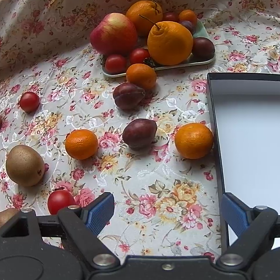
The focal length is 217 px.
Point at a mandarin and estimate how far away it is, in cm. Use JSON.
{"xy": [140, 75], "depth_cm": 26.6}
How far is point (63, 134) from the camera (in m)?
0.271
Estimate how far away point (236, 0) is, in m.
0.341
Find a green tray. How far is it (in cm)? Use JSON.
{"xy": [203, 58], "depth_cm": 30.9}
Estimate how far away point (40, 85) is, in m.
0.321
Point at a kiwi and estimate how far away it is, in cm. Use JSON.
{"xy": [25, 165], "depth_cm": 21.4}
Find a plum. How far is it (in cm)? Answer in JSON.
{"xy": [139, 133], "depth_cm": 23.2}
